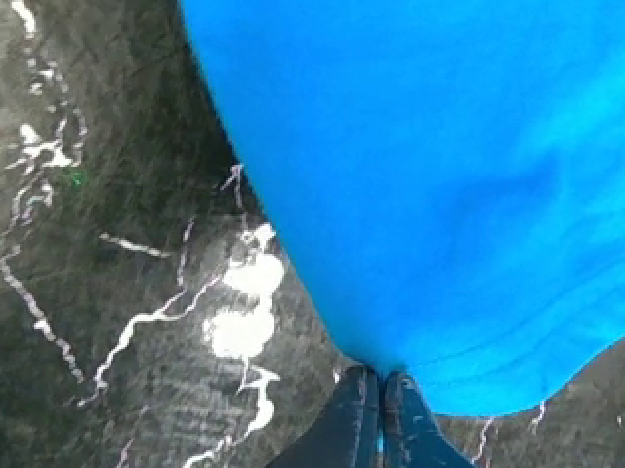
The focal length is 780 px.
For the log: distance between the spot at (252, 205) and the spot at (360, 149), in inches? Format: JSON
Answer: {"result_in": 1.1}
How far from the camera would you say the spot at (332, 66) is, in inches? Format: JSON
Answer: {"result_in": 7.0}
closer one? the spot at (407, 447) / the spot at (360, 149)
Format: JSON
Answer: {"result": "spot at (407, 447)"}
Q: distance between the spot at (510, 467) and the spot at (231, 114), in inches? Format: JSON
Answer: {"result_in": 5.6}
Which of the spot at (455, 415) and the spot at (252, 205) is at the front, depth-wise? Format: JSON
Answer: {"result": "spot at (252, 205)"}
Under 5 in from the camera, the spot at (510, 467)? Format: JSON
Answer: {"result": false}
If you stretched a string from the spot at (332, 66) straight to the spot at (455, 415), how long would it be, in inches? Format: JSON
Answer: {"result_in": 4.3}
